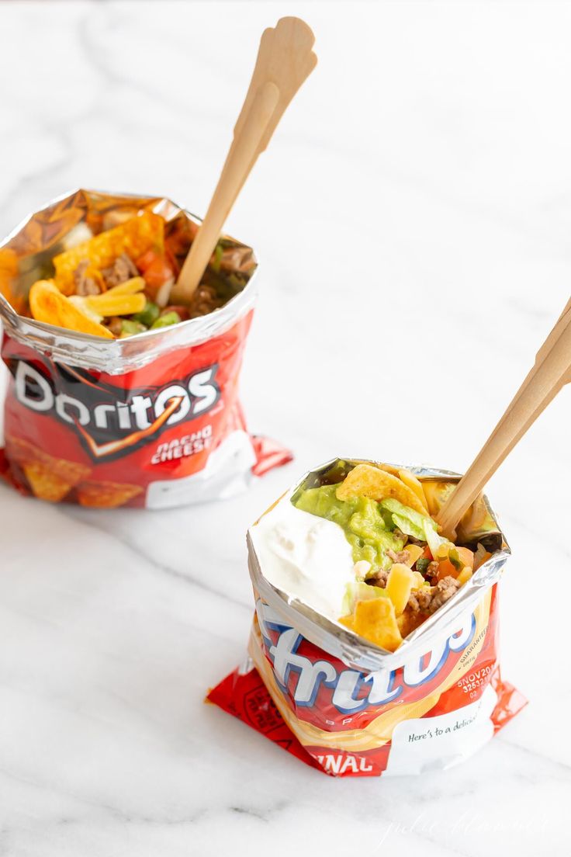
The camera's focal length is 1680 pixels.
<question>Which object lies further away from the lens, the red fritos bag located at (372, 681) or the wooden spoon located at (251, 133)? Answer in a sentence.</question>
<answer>The wooden spoon is the more distant one.</answer>
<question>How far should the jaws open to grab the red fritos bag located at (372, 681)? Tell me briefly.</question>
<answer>Best guess: 12 cm.</answer>
